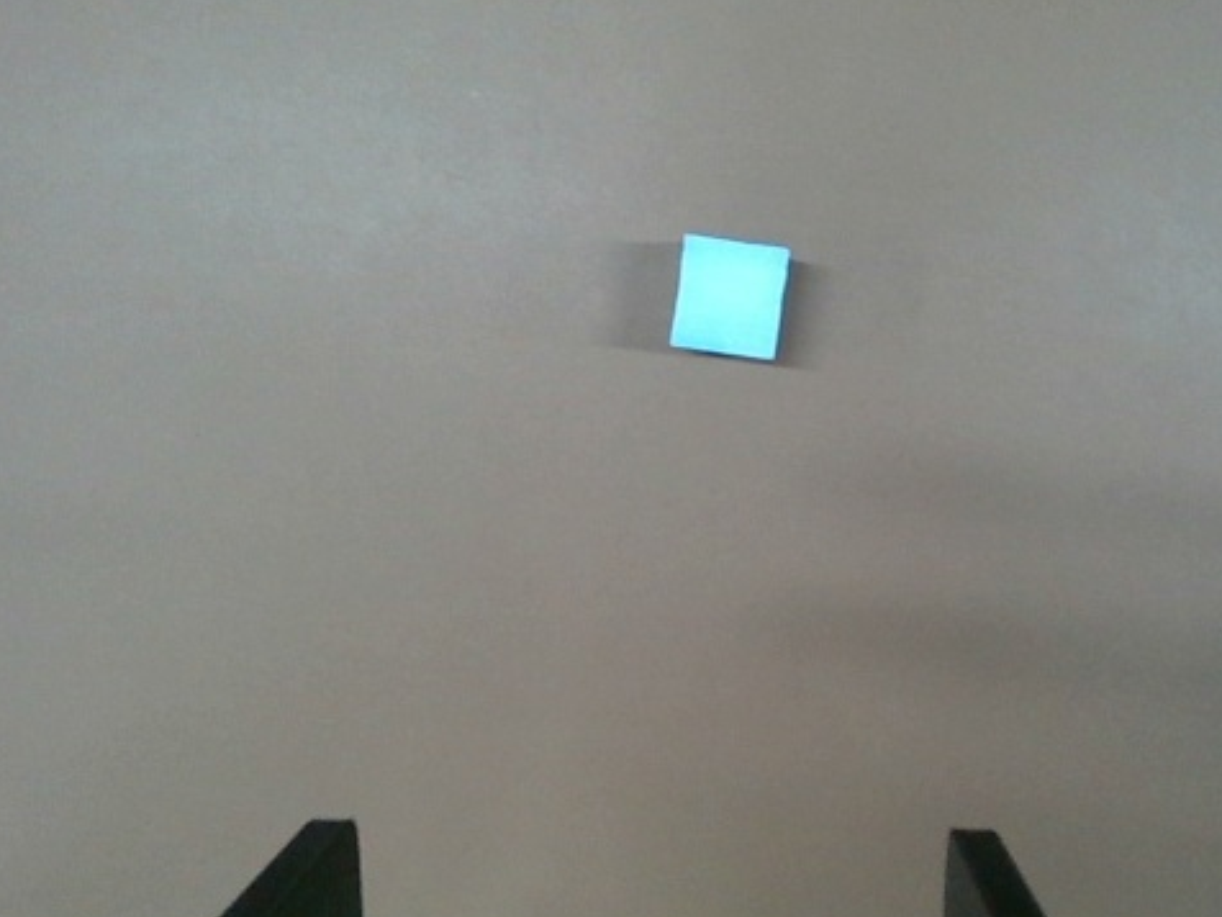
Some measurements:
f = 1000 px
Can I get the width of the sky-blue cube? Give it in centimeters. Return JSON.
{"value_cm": 5.7}
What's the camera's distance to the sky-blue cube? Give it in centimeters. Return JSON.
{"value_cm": 55.3}
